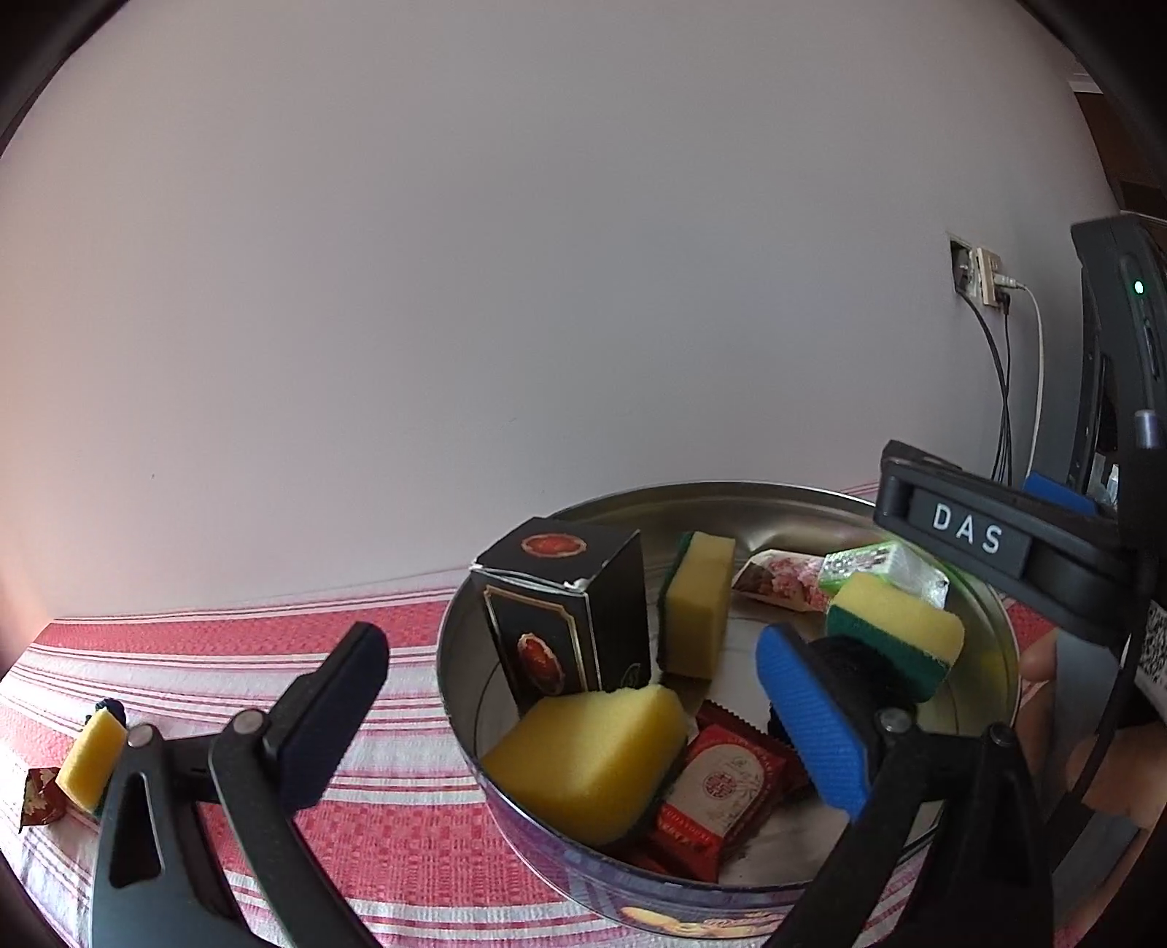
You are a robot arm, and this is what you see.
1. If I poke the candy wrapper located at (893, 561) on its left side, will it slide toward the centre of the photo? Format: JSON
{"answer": "no"}
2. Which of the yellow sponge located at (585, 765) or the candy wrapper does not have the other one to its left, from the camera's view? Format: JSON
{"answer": "the yellow sponge"}
